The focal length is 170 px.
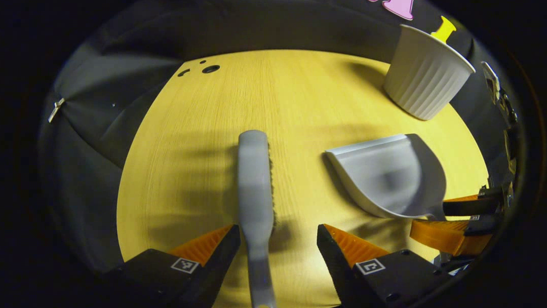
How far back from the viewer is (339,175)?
0.209 m

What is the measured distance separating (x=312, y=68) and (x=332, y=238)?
1.399ft

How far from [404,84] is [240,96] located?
0.378 metres

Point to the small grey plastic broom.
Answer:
(255,193)

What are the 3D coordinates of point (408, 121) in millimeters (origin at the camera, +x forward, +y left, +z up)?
(276, -316, 90)

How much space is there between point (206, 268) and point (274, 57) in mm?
523

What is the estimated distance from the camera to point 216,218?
18.5 cm

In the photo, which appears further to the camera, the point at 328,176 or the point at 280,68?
the point at 280,68

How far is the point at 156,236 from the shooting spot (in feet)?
0.536

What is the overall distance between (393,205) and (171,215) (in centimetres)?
32.7

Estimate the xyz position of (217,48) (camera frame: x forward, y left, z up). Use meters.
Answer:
(0.404, 0.191, 0.394)

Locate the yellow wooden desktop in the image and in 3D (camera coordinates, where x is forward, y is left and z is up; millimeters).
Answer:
(301, 98), at (298, -53, 125)

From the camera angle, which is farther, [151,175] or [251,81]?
[251,81]

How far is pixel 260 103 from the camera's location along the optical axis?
0.290 m

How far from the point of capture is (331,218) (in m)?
0.184

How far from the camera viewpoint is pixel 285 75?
1.122ft

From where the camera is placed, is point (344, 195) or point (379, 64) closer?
point (344, 195)

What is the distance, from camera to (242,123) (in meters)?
0.264

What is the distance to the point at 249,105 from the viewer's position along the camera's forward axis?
288mm
